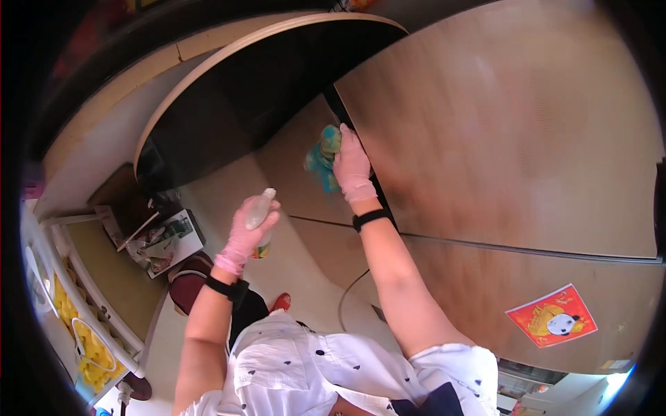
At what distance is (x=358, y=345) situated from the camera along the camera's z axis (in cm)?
25.9

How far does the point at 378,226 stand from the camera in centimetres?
40.8

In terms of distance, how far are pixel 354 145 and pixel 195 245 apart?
26.51 inches

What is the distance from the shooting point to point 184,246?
2.077 ft

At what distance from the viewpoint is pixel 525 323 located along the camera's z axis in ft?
1.063

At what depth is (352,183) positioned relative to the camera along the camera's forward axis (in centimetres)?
43.5

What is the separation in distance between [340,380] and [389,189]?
0.385m

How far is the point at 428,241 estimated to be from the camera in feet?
1.519

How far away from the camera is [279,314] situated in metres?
0.491

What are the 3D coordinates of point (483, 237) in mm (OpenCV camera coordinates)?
(255, 48, 336)

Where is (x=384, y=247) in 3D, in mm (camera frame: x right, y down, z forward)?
(72, 66, 387)

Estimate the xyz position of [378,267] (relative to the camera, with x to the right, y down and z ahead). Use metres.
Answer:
(0.061, 0.105, 0.385)

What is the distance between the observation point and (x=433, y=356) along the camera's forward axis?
20.7cm

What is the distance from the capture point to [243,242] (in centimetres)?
35.2

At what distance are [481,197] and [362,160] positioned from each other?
254 mm

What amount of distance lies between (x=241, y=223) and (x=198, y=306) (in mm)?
179

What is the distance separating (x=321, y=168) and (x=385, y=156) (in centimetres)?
17.2

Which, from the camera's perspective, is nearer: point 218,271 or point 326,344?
point 326,344

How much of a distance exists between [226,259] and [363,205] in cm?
28.5
